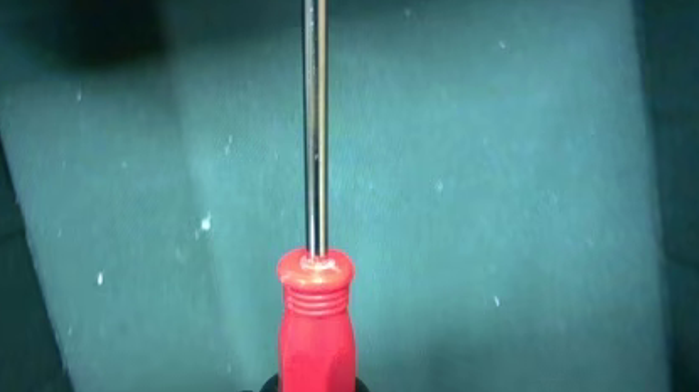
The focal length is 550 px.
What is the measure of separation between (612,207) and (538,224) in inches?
0.83

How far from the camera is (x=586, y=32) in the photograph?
0.502 feet

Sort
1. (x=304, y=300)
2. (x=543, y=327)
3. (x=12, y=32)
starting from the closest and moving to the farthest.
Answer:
(x=304, y=300) → (x=12, y=32) → (x=543, y=327)

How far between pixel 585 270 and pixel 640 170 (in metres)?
0.032

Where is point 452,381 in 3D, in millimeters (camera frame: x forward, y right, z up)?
(164, 31, -56)

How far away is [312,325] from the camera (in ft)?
0.242

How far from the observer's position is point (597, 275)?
0.162 metres

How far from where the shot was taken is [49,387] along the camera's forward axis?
0.144m

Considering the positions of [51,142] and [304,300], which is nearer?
[304,300]

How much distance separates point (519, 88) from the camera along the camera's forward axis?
6.08 inches

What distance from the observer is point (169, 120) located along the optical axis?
0.149m

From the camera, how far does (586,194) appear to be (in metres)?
0.158

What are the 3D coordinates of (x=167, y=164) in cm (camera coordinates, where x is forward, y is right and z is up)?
(15.1, -5.1, 0.9)

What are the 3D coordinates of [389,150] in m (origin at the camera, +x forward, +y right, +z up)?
(0.155, 0.011, 0.013)

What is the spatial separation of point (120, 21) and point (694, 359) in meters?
0.179

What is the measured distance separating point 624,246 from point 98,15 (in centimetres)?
16.0

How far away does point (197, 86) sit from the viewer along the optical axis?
14.9cm

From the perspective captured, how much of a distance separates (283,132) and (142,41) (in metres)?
0.045

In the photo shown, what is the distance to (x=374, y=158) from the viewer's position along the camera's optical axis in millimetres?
155

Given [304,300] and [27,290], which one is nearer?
[304,300]

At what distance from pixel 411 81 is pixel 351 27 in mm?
22

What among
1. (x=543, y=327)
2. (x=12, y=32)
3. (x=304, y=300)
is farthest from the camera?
(x=543, y=327)

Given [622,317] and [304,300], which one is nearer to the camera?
[304,300]
